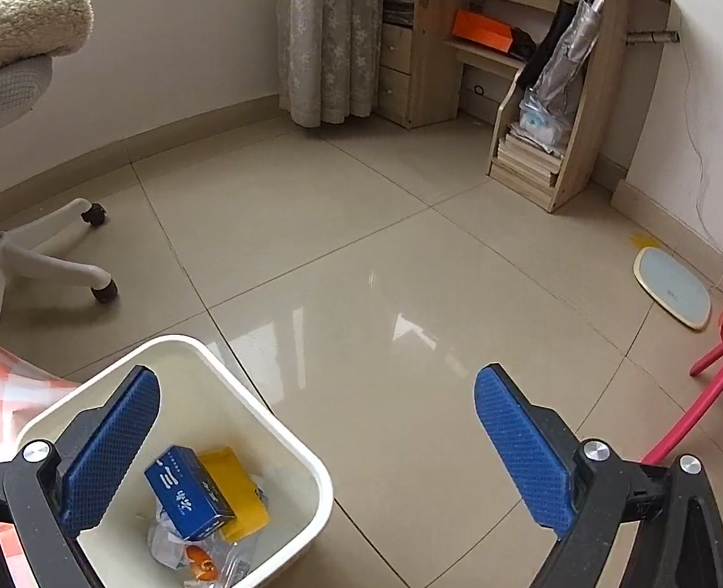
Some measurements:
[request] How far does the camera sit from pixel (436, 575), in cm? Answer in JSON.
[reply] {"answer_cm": 41.0}
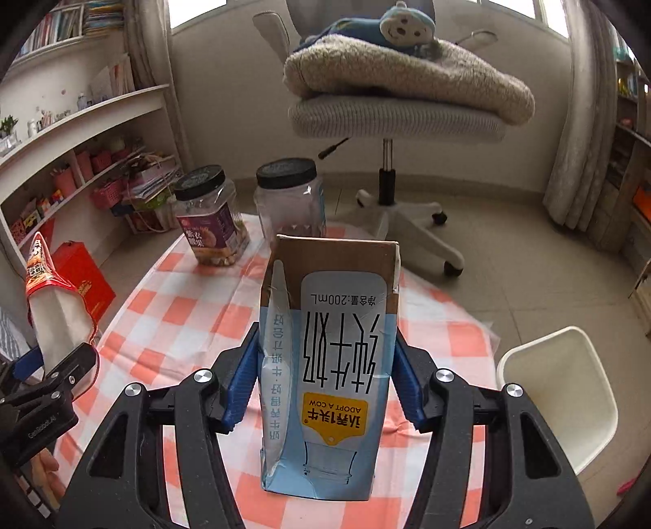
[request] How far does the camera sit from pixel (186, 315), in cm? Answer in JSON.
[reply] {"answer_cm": 35.5}
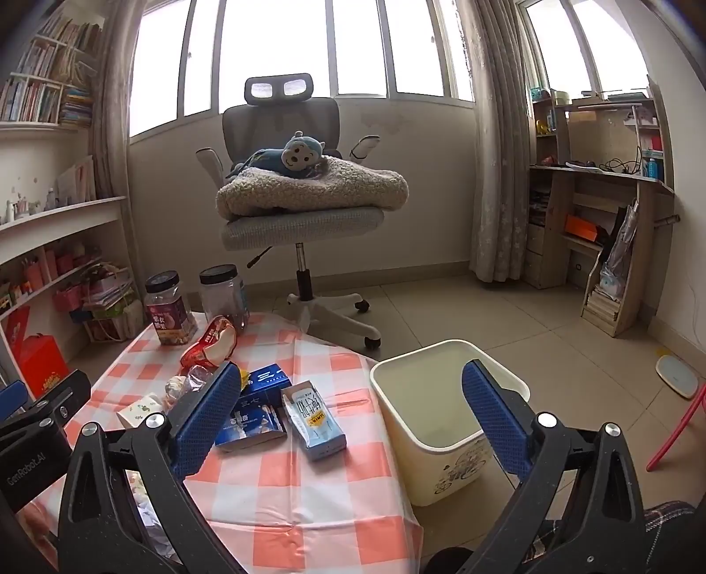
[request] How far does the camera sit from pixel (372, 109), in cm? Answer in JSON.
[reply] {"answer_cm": 123.7}
